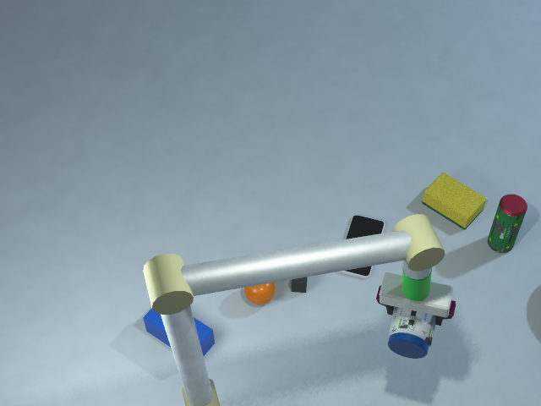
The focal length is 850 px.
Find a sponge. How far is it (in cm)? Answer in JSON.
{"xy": [453, 200], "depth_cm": 175.4}
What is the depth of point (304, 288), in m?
1.661
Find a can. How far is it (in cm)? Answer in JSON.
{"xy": [507, 223], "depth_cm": 163.9}
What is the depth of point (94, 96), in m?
2.016
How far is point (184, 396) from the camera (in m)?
1.411
